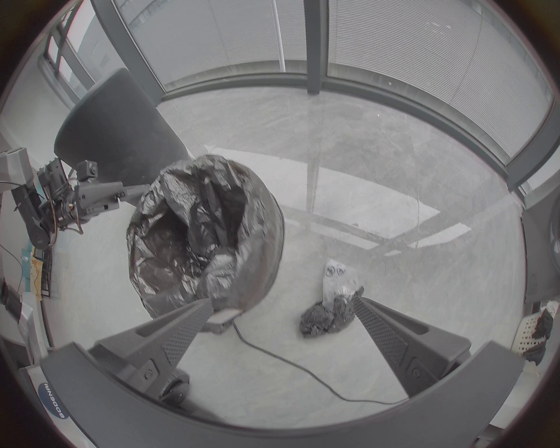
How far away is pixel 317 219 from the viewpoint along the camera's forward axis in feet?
1.293

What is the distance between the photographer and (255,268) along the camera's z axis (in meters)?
0.136

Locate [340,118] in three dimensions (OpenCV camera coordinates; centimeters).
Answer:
(23.9, -42.0, 50.3)

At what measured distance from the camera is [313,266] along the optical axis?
36.3 cm

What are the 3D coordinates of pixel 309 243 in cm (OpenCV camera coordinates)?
(7.3, 4.7, 38.1)

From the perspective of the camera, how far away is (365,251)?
34.8 centimetres

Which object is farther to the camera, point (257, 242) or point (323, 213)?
point (323, 213)

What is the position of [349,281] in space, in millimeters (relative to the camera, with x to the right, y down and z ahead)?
(140, 115, 281)

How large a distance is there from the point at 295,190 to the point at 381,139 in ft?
1.284

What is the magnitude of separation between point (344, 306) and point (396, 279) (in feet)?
0.585

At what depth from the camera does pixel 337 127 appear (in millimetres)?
487

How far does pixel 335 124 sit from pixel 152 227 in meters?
0.638

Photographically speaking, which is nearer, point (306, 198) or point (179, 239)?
point (179, 239)

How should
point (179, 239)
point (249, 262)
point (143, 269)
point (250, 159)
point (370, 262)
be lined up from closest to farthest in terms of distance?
point (249, 262) → point (143, 269) → point (179, 239) → point (370, 262) → point (250, 159)

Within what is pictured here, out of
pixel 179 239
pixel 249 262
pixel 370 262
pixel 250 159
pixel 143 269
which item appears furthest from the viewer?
pixel 250 159

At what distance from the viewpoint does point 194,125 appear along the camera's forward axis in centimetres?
64.1

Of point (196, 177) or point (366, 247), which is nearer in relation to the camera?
point (196, 177)

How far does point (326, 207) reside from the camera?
1.311 feet

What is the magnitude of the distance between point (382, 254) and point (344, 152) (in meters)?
0.333

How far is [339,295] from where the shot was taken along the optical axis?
276mm

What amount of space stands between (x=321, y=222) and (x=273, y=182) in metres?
0.188

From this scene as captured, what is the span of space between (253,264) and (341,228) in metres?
0.304

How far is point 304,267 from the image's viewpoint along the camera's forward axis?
0.365 metres
